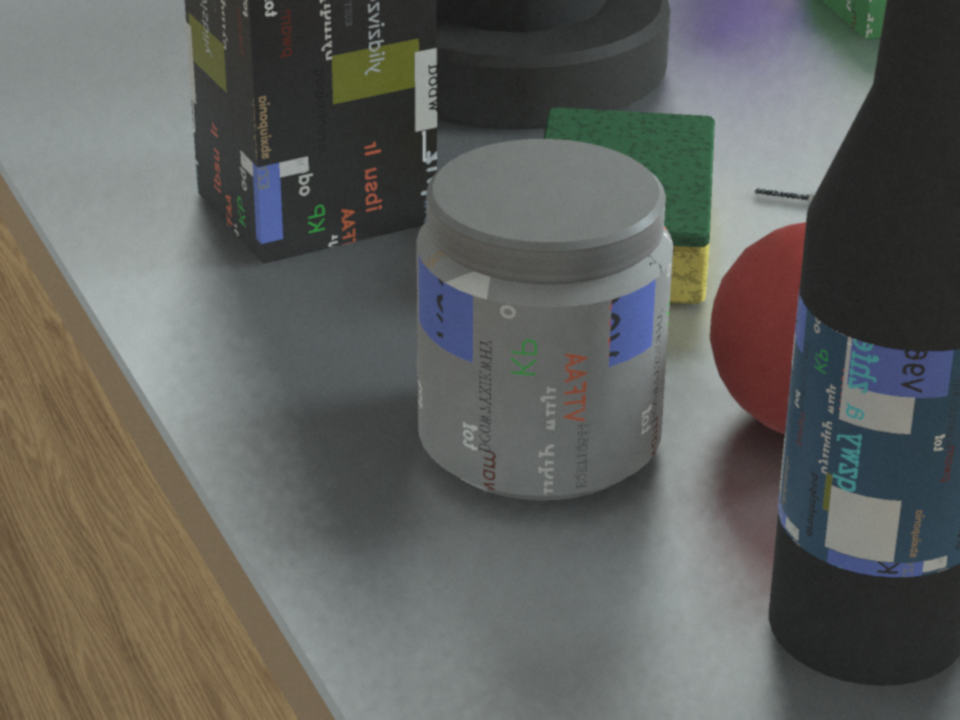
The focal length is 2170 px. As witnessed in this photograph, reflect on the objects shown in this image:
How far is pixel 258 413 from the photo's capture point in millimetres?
764

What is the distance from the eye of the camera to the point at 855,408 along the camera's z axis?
0.595 m

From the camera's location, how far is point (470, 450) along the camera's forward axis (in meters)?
0.711

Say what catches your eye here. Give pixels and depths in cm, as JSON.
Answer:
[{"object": "jar", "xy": [542, 318], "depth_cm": 67.6}]

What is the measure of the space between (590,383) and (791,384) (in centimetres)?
8.9

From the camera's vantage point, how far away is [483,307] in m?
0.680

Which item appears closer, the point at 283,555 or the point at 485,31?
the point at 283,555

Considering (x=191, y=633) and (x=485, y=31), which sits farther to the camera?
(x=191, y=633)

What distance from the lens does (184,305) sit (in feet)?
2.716

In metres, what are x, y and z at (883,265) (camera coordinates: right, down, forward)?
(0.106, -0.025, 0.571)

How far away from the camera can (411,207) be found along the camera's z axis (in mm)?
876

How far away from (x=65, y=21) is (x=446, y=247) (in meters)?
0.443

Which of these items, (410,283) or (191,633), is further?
(191,633)

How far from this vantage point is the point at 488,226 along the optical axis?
677 mm

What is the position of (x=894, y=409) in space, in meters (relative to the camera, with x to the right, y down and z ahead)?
(0.113, 0.013, 0.590)

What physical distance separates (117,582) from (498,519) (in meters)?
1.018

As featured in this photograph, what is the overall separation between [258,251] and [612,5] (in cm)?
23.5

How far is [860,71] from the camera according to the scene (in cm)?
101.9
